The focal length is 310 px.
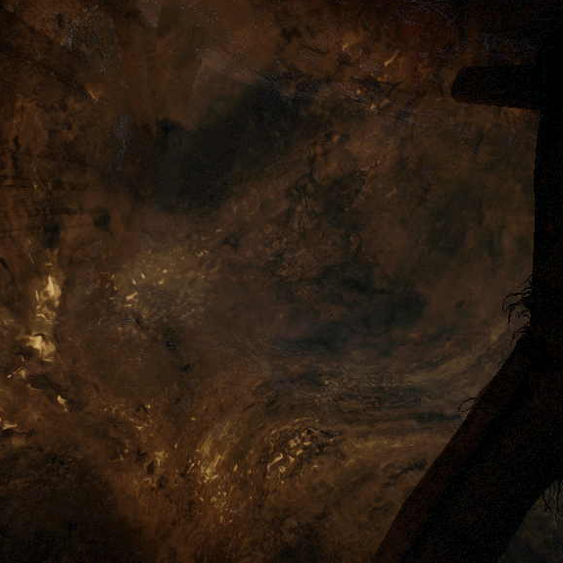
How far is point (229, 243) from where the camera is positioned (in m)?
6.65

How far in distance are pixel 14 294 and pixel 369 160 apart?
18.9 feet

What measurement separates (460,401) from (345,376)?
2.83 meters

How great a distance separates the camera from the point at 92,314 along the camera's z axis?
4973 mm

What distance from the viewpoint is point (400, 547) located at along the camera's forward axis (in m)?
2.31

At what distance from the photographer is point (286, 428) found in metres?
4.29

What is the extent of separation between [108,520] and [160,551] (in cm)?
50

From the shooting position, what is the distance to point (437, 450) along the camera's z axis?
16.9ft

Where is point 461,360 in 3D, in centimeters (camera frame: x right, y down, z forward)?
(412, 181, 716)

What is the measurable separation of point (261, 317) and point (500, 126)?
497cm

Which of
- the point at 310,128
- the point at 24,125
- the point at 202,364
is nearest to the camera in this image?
the point at 24,125

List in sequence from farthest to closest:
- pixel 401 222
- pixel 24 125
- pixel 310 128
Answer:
pixel 401 222 → pixel 310 128 → pixel 24 125

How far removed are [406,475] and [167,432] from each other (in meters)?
3.33

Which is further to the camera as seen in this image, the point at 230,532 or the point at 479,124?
the point at 479,124

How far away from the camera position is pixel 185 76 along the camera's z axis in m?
4.42

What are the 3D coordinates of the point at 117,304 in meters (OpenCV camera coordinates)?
(-2.83, 0.39, 5.39)

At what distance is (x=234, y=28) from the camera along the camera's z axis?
3857 mm

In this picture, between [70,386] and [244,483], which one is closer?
[244,483]

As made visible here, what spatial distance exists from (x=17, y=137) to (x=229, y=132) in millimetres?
3752

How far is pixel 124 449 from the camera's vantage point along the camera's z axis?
3097mm

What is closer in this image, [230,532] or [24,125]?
[230,532]

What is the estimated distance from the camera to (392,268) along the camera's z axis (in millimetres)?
6439

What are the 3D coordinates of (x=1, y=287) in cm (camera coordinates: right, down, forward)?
(-280, 6, 312)
